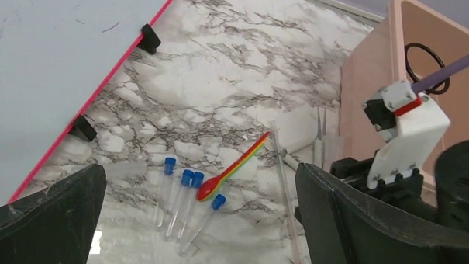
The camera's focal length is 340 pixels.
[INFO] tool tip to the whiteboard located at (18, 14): 25.7 centimetres
